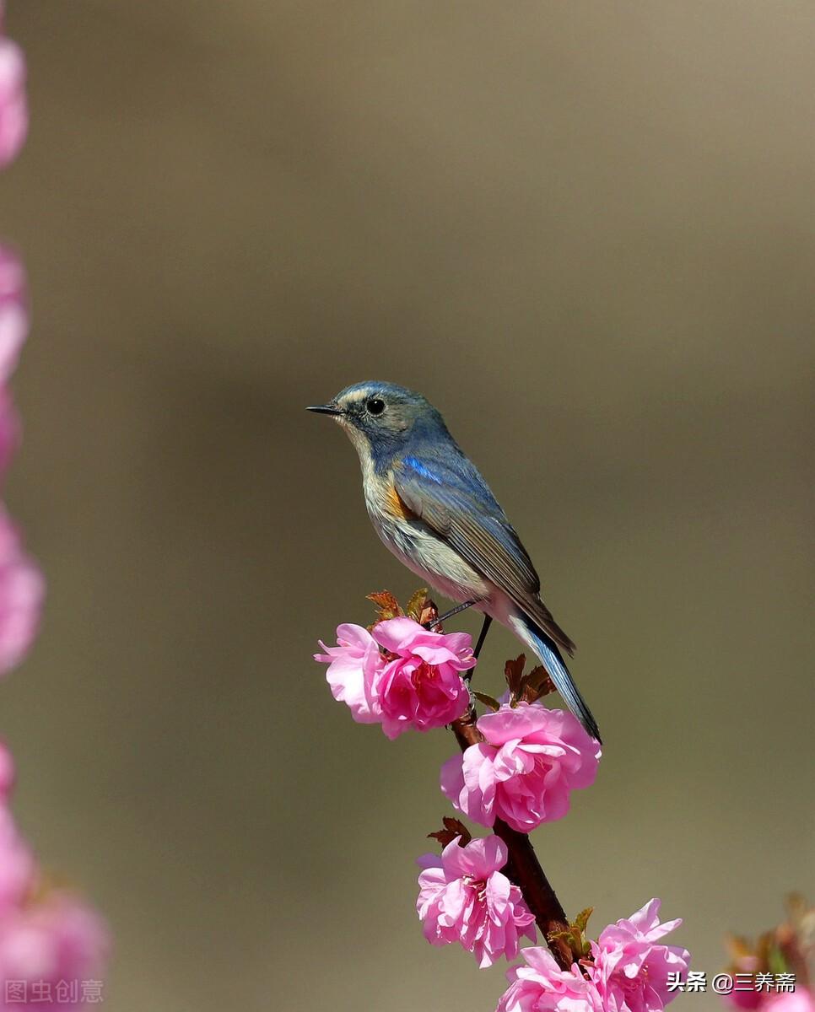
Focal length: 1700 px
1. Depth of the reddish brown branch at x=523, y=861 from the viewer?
47.1 cm
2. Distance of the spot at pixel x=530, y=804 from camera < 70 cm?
Yep
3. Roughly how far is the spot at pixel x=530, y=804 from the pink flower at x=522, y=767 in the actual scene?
1.3 cm
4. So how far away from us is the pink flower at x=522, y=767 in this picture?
46.6 cm
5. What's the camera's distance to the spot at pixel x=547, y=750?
47.1 cm
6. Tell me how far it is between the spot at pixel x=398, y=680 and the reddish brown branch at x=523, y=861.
6.1 cm
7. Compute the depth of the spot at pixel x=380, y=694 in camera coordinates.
48.1 cm
